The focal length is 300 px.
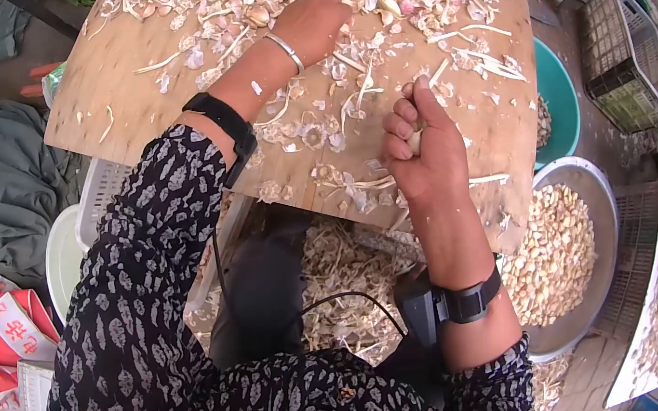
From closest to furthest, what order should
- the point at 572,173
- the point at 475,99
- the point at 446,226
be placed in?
the point at 446,226, the point at 475,99, the point at 572,173

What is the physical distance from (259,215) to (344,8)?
1.896 feet

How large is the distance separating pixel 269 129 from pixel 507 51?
386 millimetres

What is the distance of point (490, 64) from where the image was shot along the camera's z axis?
13.94 inches

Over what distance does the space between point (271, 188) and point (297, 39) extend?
18.0 centimetres

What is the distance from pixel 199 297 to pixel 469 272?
0.459m

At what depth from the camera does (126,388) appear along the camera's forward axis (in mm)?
119

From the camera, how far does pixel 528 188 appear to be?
35.6cm

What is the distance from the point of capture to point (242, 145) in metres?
0.273

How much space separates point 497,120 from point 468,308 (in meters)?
0.265

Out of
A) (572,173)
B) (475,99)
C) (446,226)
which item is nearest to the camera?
(446,226)

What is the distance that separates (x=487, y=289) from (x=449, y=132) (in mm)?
148

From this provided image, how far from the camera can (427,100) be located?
249mm

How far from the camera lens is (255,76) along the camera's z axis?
257mm

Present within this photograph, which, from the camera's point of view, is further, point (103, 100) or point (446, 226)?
point (103, 100)

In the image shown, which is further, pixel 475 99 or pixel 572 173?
pixel 572 173

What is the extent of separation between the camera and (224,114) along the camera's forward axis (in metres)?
0.249

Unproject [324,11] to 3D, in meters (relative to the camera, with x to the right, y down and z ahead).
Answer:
(-0.001, -0.217, 0.281)

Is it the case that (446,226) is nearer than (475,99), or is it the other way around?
(446,226)

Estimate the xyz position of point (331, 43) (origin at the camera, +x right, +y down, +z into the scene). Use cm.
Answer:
(0.6, -17.7, 29.2)

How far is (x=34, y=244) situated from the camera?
2.070 feet

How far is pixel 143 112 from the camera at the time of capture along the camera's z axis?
0.375m

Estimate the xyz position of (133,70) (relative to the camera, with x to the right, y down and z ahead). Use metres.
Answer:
(-0.321, -0.225, 0.375)
